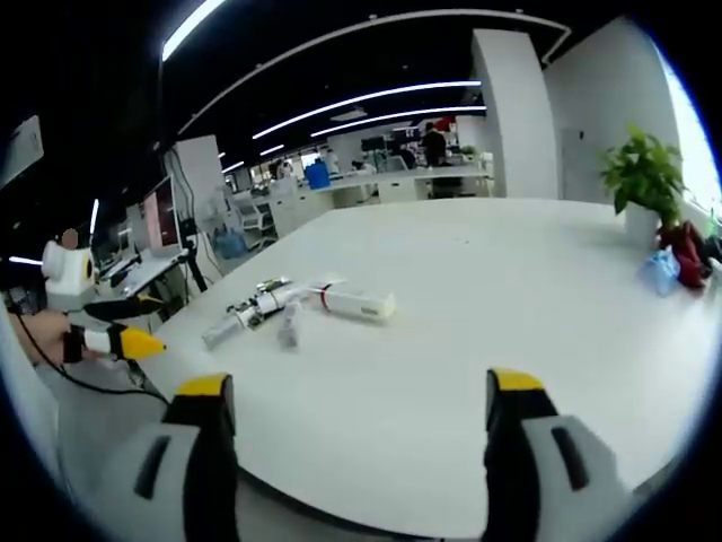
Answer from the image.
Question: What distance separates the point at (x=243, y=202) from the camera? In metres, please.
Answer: Approximately 3.29 m.

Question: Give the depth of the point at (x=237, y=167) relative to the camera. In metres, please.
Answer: Looks like 5.07 m.

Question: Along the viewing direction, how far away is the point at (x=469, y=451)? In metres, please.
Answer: 0.15 m, roughly.

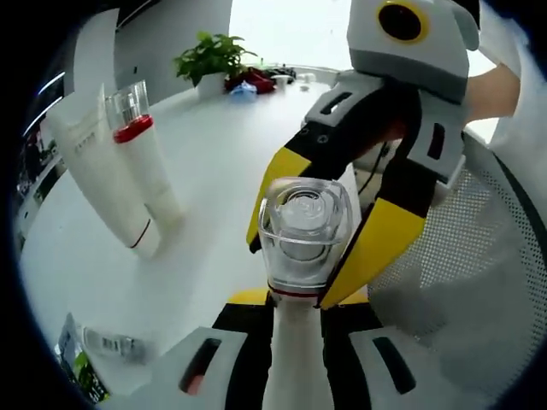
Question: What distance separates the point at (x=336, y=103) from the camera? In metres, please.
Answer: Approximately 0.09 m.

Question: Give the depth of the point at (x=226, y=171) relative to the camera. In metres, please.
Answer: Looks like 0.27 m.

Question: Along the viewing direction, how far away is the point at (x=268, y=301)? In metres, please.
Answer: 0.09 m, roughly.

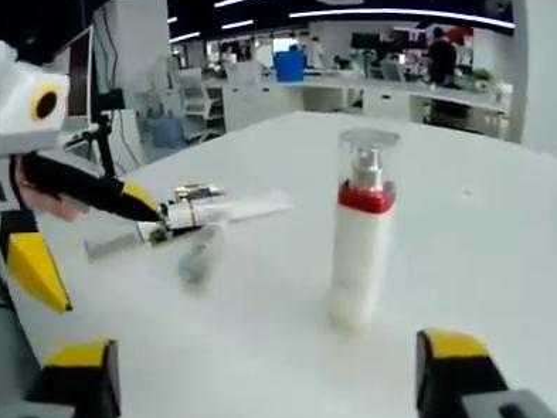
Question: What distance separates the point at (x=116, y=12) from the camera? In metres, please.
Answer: Approximately 3.27 m.

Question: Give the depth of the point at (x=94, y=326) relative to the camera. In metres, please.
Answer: Looks like 0.25 m.

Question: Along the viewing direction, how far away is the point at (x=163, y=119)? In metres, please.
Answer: 3.37 m, roughly.

